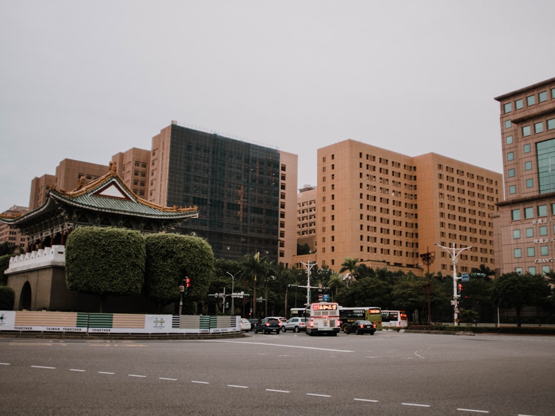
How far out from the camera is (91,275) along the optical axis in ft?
119

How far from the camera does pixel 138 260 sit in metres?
38.3

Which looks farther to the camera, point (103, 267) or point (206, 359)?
point (103, 267)

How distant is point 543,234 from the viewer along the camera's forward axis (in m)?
71.5

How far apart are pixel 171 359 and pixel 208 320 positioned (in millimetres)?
18696

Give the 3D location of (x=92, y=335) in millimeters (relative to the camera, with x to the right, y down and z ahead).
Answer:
(-10976, 7609, 30630)

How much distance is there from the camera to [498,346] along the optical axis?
1116 inches

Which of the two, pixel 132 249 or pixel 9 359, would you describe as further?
pixel 132 249

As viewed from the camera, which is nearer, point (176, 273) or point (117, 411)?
point (117, 411)

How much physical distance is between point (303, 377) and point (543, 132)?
240 feet

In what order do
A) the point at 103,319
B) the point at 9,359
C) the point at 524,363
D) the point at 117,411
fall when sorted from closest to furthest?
1. the point at 117,411
2. the point at 9,359
3. the point at 524,363
4. the point at 103,319

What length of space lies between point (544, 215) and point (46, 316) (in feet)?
216

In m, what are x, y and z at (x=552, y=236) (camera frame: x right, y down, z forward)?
(37.46, 3.82, 70.28)

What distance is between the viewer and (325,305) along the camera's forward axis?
42259mm

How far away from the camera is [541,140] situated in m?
73.8

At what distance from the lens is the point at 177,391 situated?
10.1m

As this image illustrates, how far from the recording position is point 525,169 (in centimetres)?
7546

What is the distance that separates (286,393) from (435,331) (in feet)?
142

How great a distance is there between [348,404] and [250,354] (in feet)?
38.5

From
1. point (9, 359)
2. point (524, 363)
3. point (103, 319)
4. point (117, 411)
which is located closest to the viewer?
point (117, 411)

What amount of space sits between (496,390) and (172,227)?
139ft

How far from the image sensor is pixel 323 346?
26.5 meters

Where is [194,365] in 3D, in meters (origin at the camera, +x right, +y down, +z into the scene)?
(-2.45, 4.64, 15.20)
